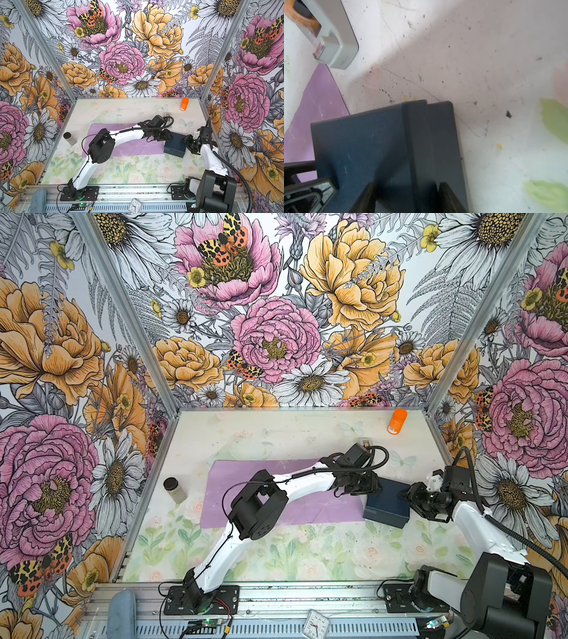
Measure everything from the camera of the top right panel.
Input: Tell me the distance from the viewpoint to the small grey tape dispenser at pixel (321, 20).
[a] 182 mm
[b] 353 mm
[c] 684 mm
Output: [a]
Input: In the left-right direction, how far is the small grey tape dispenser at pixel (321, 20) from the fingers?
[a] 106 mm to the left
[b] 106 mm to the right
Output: [a]
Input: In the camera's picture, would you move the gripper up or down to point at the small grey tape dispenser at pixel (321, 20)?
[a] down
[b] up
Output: [b]
